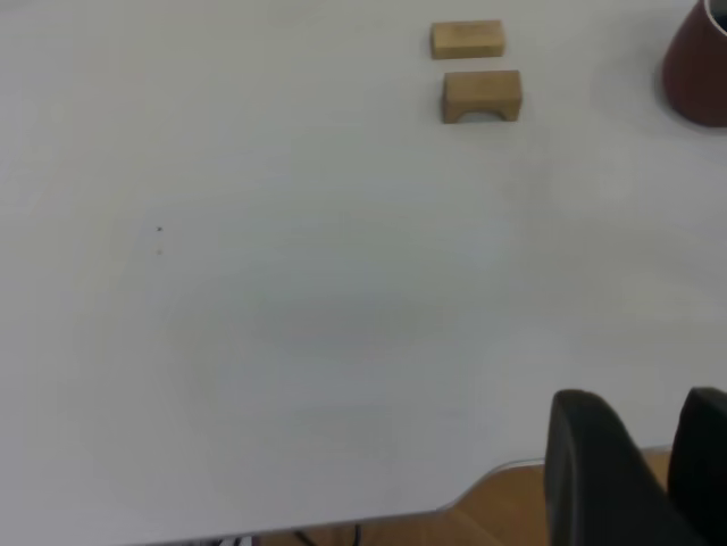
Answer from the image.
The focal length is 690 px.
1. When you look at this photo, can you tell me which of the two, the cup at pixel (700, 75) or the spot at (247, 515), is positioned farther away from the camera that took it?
cup at pixel (700, 75)
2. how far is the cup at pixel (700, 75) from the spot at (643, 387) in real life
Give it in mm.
245
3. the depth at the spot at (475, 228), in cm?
54.2
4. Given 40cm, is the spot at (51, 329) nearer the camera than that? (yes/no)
No.
